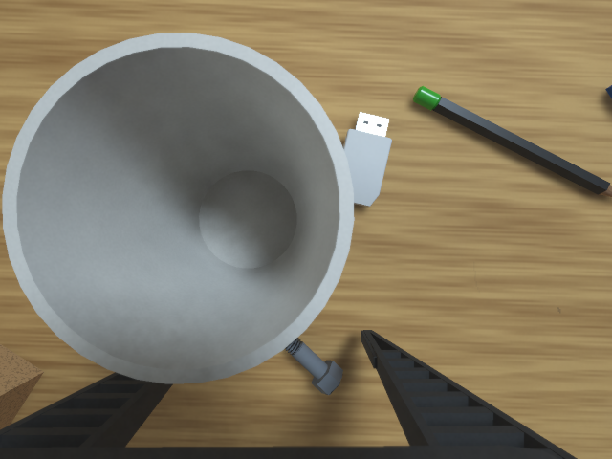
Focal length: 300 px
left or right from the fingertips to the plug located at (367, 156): right
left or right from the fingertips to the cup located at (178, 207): left
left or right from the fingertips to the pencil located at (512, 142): right
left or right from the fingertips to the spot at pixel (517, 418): right
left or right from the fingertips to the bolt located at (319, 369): right
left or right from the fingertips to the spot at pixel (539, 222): right
